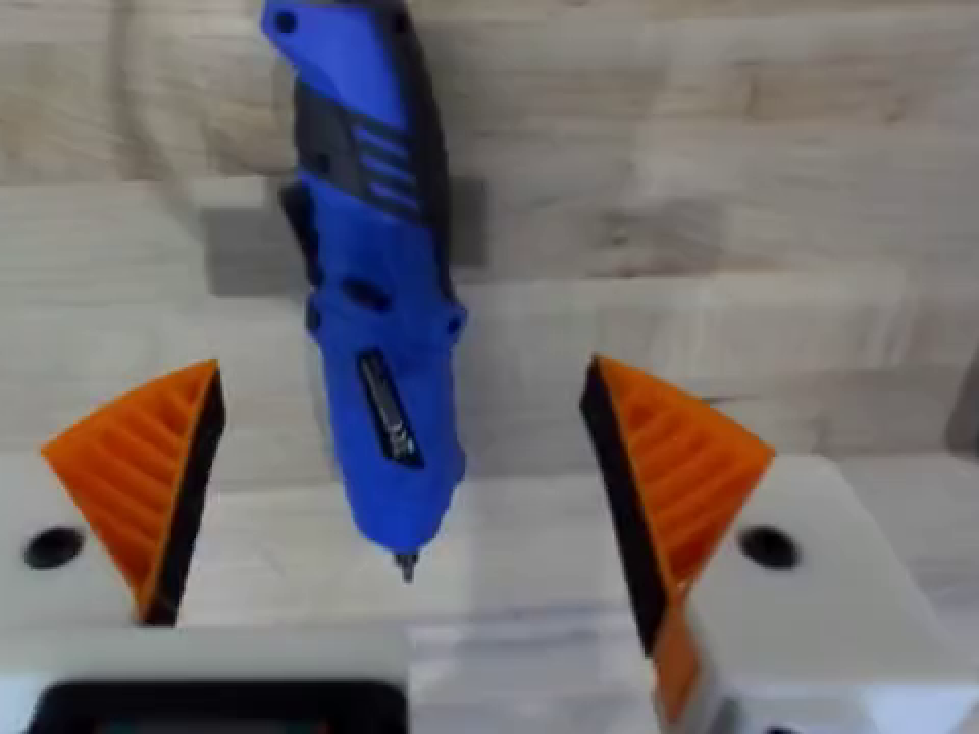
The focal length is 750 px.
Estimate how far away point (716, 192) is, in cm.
27.8
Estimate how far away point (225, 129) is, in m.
0.26
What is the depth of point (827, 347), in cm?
31.0
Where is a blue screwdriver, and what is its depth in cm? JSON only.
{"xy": [368, 200], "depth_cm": 23.3}
